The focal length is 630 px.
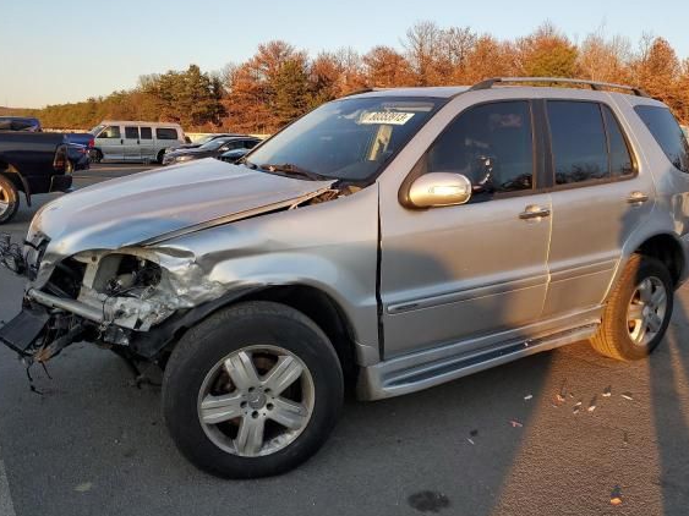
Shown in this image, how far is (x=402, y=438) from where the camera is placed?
3385 millimetres

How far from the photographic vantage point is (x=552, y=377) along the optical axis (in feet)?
14.0

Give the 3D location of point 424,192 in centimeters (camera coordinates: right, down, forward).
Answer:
(39, -32, 309)

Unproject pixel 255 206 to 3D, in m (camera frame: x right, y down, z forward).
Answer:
(-0.41, -0.24, 2.89)

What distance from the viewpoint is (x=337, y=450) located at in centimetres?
323

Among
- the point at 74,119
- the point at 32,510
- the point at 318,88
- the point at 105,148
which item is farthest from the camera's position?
the point at 74,119

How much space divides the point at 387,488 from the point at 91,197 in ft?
7.03

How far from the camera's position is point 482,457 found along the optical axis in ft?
10.5

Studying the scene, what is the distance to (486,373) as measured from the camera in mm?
4287

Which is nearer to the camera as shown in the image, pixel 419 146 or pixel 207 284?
pixel 207 284

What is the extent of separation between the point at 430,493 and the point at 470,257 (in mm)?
1214

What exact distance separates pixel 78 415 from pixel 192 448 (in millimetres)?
1057

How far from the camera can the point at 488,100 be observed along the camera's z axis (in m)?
3.63

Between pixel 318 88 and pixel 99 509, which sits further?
pixel 318 88

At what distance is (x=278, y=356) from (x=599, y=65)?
132 ft

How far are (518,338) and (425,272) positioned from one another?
36.3 inches

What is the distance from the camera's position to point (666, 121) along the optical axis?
4761 mm

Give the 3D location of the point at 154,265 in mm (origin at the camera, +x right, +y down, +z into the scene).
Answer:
(-868, 36, 2884)

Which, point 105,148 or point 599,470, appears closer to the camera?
point 599,470

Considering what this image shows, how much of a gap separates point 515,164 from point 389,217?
39.8 inches

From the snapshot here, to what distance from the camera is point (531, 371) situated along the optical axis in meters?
4.37

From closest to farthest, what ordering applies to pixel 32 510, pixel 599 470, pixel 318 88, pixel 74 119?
pixel 32 510, pixel 599 470, pixel 318 88, pixel 74 119

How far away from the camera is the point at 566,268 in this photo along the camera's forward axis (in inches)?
152
